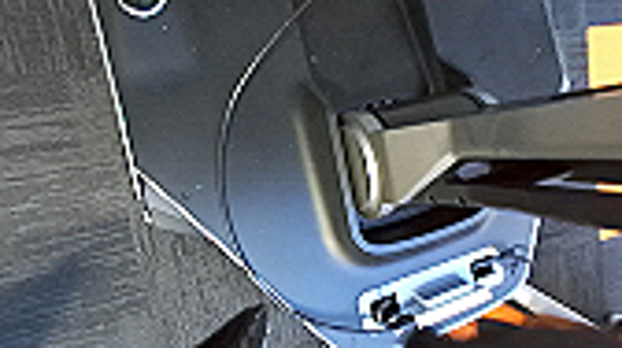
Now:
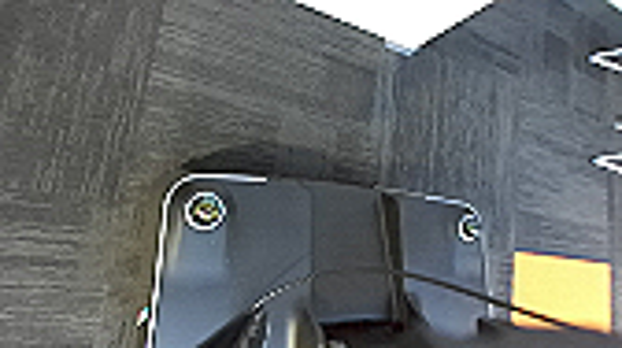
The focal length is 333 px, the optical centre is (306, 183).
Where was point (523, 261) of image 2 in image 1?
[598, 33]
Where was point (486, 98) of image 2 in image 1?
out of view
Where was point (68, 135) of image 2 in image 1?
[3, 3]
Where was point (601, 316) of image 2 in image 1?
out of view
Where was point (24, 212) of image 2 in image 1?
[0, 101]
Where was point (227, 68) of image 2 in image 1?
out of view
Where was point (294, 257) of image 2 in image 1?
[278, 33]
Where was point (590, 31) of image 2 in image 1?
out of view
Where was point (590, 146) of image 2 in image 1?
out of view
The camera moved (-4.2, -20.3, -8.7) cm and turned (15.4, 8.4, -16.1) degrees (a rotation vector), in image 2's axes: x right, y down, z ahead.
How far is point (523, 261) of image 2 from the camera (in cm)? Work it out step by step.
Match in image 1: (598, 33)
Lens distortion: small
Without the rotation = (598, 33) rotated by (-15.4, -8.4, 16.1) degrees = (524, 206)
Parallax in y = 206 - 261 = -55 px
Pixels from centre = 206 - 183 = 23 px
Depth = (focal length * move down - pixels from centre * move ahead) / parallax = (333 * (-20.3) - 23 * (-8.7)) / (-55) = (-6759.9 - (-200.1)) / (-55) = -6559.8 / (-55) = 119.3 cm
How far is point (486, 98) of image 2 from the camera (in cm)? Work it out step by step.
Match in image 1: out of view, so can't triangulate
Estimated depth: about 122.1 cm
